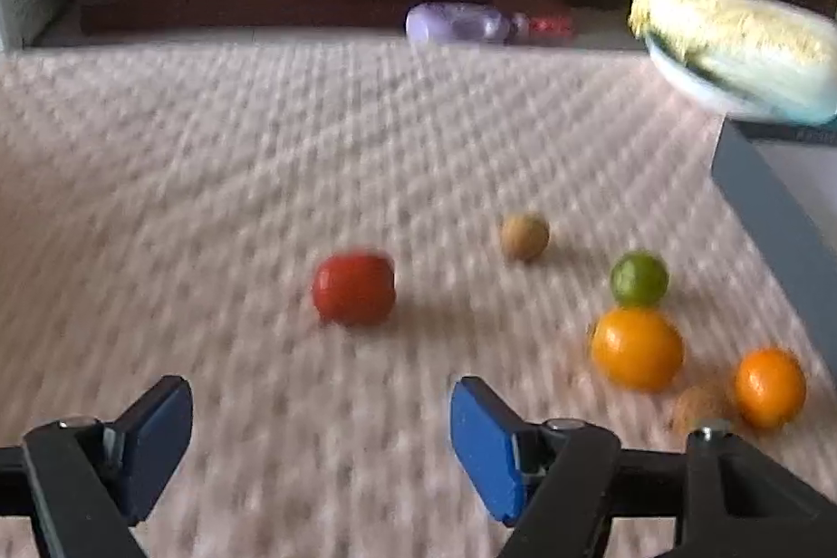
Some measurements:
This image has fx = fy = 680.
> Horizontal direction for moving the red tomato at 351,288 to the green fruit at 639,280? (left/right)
right
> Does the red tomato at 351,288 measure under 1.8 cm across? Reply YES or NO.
NO
